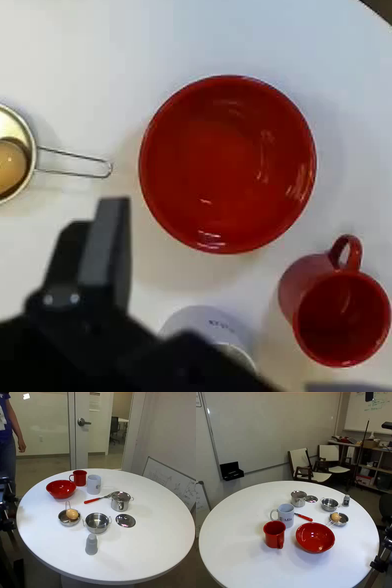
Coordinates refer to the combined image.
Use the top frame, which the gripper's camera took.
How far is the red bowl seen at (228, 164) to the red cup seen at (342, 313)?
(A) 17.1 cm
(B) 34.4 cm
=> A
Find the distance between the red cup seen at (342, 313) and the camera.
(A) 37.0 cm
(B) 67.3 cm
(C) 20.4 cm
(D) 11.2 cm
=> B
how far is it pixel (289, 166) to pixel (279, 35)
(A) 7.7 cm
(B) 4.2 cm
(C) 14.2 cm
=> C
